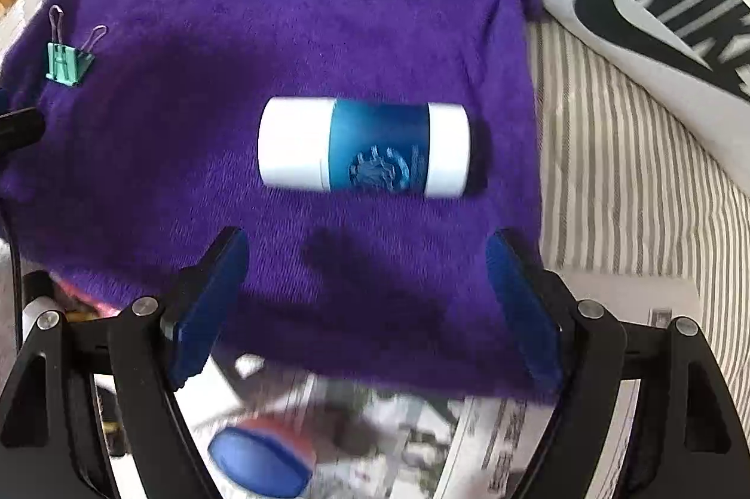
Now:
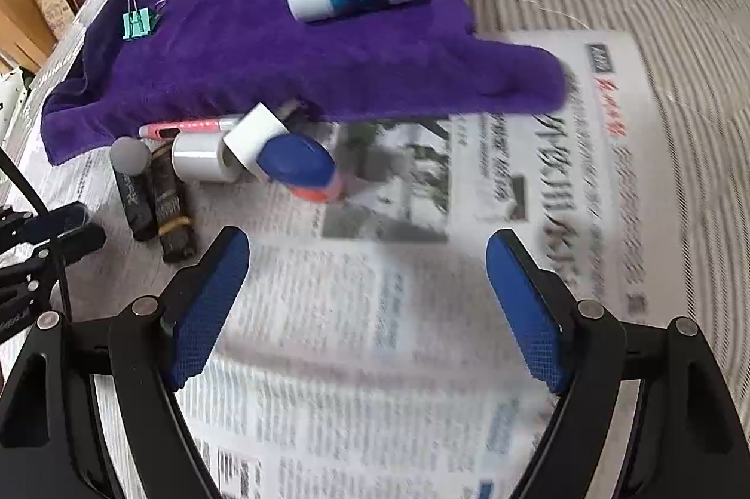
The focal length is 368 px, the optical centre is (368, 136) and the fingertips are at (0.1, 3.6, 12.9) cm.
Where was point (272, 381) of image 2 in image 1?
out of view
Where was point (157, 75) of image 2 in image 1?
[70, 167]
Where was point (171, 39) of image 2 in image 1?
[98, 110]
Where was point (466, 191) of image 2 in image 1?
[458, 480]
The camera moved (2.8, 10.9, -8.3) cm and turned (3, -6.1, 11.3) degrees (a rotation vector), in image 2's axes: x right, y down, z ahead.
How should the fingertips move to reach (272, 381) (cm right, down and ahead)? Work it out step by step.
In image 1: out of view, so can't triangulate
Depth by eye ≈ 13.2 cm
Right of the camera ≈ -4.3 cm
Down from the camera ≈ 10.9 cm
Offset = (right, down, depth) - fingertips = (-4.3, 10.9, 13.2) - (0.1, 3.6, 12.9) = (-4.4, 7.3, 0.3) cm
Would closing now pinch that exact spot? no
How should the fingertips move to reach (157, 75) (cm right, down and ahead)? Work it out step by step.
In image 1: (70, 167)
Lens distortion: too large to triangulate
Depth by eye ≈ 25.7 cm
Right of the camera ≈ -16.9 cm
Down from the camera ≈ -4.9 cm
Offset = (right, down, depth) - fingertips = (-16.9, -4.9, 25.7) - (0.1, 3.6, 12.9) = (-17.0, -8.5, 12.8) cm
Would closing now pinch that exact spot? no
